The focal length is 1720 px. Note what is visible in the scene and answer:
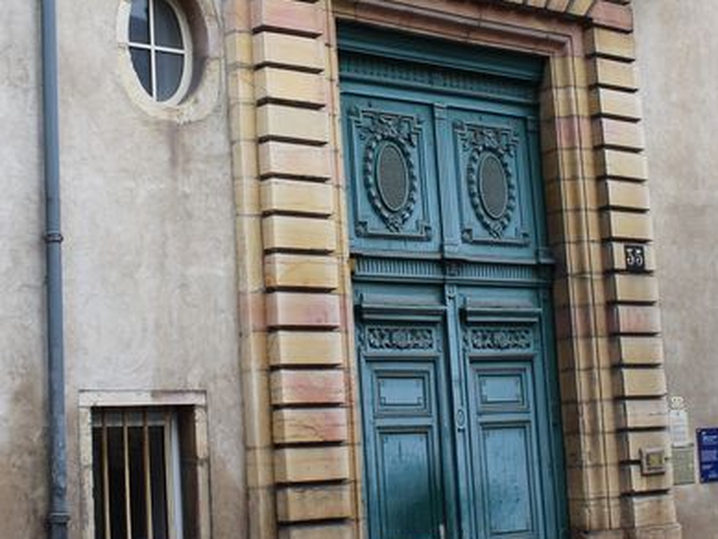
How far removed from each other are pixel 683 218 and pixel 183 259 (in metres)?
4.42

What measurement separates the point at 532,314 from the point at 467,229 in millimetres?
791

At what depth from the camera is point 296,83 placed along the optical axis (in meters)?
10.2

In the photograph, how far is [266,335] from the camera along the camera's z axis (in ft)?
32.3

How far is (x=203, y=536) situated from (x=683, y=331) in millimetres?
4407

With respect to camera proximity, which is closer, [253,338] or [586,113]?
[253,338]

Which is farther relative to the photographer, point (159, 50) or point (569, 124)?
point (569, 124)

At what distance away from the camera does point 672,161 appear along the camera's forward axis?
494 inches

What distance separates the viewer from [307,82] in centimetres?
1022

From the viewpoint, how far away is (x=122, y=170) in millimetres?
9447

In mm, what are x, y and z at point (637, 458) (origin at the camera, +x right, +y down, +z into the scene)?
(1860, 1259, 11668)

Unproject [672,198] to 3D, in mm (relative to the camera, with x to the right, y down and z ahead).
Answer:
(2263, -518, 12499)

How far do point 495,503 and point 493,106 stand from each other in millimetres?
2690

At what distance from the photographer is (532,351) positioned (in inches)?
464

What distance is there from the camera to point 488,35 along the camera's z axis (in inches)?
455

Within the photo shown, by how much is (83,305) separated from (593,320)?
13.3 ft

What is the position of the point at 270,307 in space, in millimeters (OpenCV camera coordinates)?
(-509, 215, 9860)

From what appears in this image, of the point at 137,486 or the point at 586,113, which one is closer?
the point at 137,486

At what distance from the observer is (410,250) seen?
1106 centimetres

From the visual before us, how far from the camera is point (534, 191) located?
39.5 ft

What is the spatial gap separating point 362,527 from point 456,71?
10.6 ft
